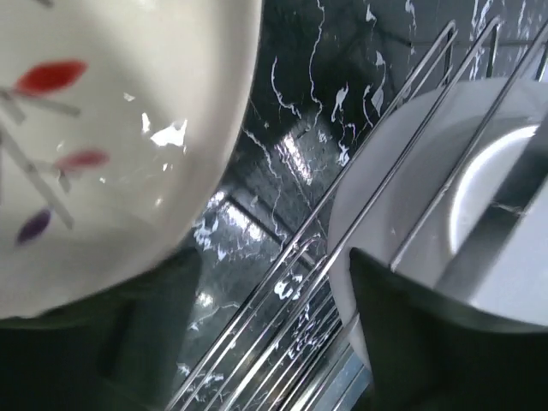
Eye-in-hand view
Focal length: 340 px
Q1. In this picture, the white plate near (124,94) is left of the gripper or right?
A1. left

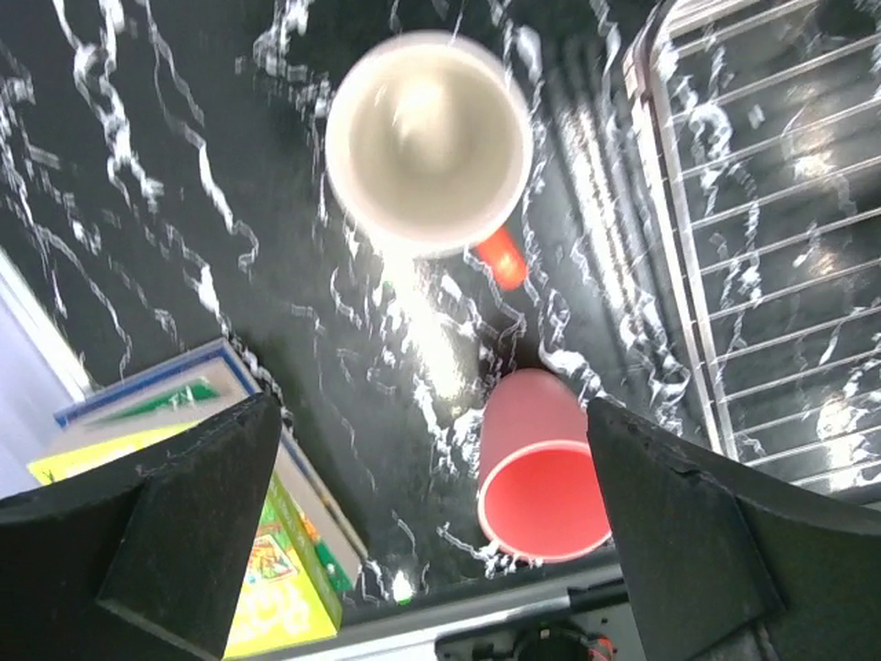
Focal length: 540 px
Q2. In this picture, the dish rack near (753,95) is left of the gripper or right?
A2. right

